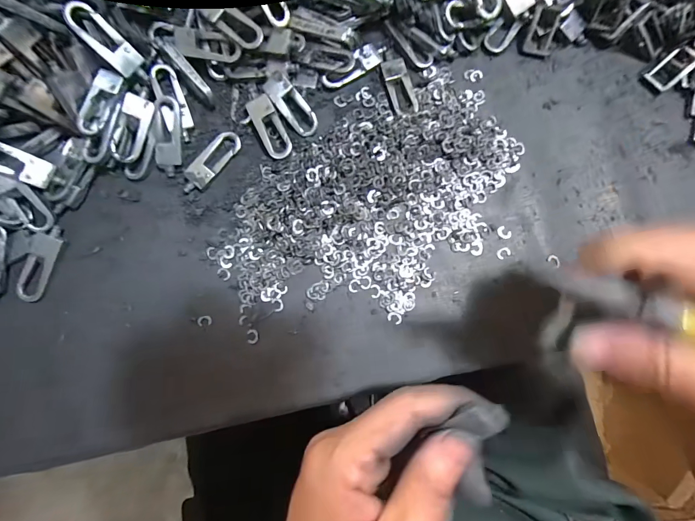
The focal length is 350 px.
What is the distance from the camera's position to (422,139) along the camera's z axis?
20.2 centimetres

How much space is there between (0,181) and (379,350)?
0.756 ft

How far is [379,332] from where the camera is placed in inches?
7.91

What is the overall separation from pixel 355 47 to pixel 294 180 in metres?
0.094

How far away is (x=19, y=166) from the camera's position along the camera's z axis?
18.7 centimetres

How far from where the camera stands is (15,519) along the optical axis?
2.841 ft

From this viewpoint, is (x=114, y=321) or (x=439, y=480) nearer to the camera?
(x=439, y=480)

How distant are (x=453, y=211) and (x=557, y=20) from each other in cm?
13.2

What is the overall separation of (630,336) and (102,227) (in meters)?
0.261

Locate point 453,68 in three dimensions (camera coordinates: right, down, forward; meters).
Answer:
(0.067, -0.121, 0.215)

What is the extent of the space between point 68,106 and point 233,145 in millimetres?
89

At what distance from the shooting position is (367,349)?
0.659ft

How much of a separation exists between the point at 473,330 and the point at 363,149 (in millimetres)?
121

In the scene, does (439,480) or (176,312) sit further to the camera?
(176,312)

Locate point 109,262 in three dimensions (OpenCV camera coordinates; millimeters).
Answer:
(-137, 1, 199)

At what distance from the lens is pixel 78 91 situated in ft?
0.625

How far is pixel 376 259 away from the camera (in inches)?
7.97

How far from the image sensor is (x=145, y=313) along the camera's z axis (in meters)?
0.201

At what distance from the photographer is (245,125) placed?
0.208m

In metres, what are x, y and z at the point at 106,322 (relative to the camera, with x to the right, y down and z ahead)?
(-0.139, 0.035, 0.200)

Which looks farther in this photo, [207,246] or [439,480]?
[207,246]
